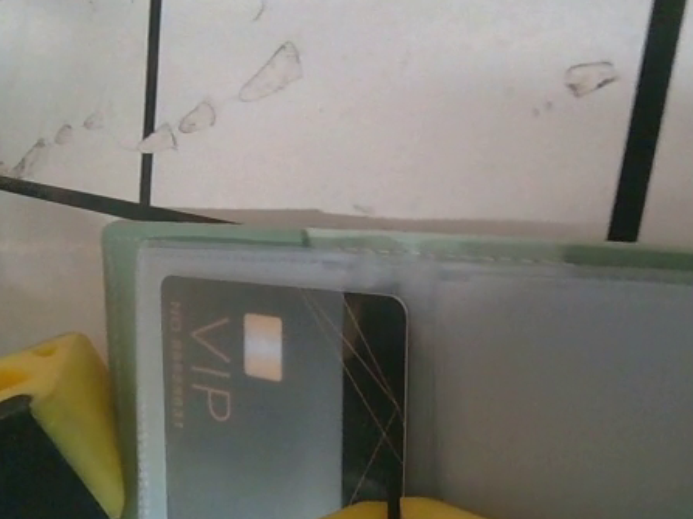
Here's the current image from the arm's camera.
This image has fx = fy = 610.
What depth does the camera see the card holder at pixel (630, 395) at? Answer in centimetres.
7.5
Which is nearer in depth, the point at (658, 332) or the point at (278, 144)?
point at (658, 332)
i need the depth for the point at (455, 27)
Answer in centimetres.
9.2
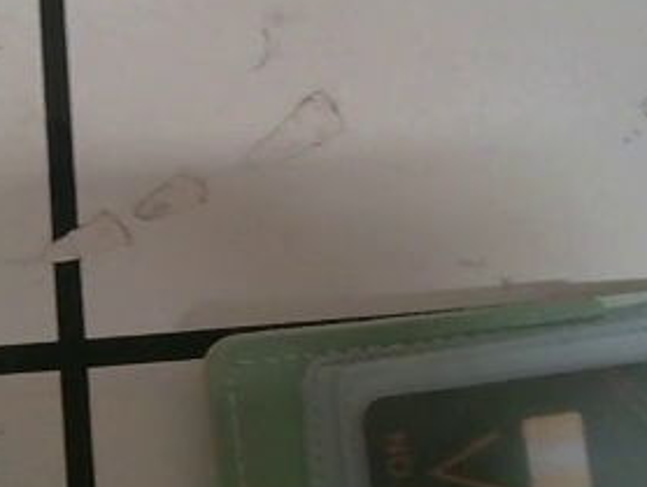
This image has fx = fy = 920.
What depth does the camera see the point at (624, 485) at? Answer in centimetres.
13.1
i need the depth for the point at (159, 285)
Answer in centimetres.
12.8
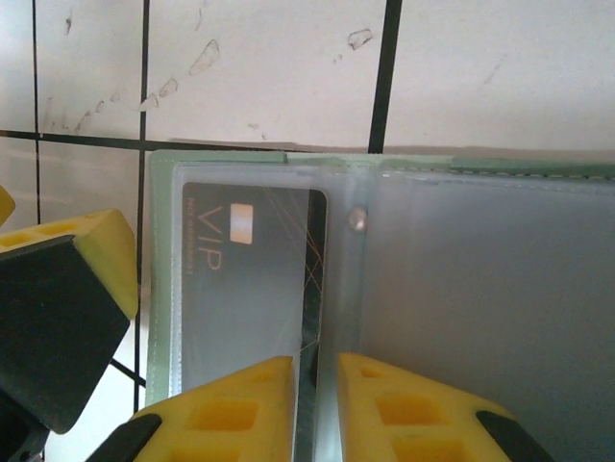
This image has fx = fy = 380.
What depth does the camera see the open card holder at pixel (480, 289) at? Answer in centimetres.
7.9
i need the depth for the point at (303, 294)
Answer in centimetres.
10.4
